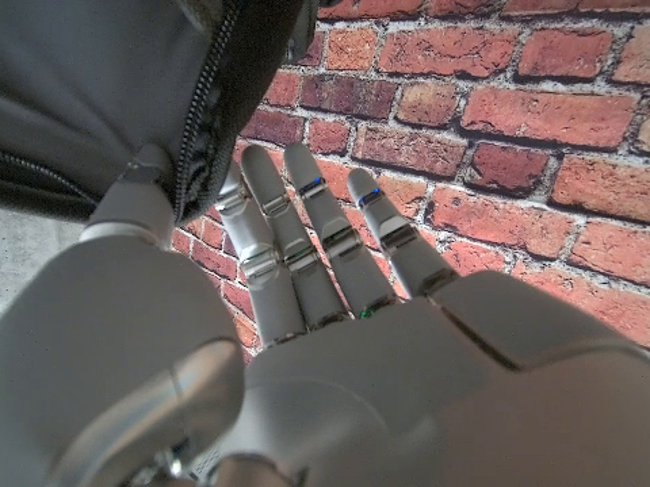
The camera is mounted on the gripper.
The surface at (72, 229) or the surface at (631, 156), which one's closer? Answer in a sentence.
=> Checking the surface at (631, 156) against the surface at (72, 229), the one with less depth is the surface at (631, 156).
Work out how much farther the surface at (244, 142) lies from the camera than the surface at (616, 245) does. I need it in cm. Roughly is fine. Answer in a sentence.
=> With the surface at (616, 245) set to zero depth, the surface at (244, 142) sits at 26 cm.
Need depth of the surface at (517, 168) from the camera. I need it in cm. Roughly is fine. Answer in a sentence.
=> The z-distance from the camera to the surface at (517, 168) is 46 cm.
How far apart, point to point, are the surface at (631, 156) and the surface at (72, 229)? I need it in cm. Roughly is fine. Answer in a sentence.
=> From the surface at (631, 156) to the surface at (72, 229) it is 123 cm.
In three-dimensional space, how far apart are the surface at (603, 52) and the surface at (397, 111)? I need it in cm. Roughly is fine. Answer in a sentence.
=> The Euclidean distance from the surface at (603, 52) to the surface at (397, 111) measures 24 cm.
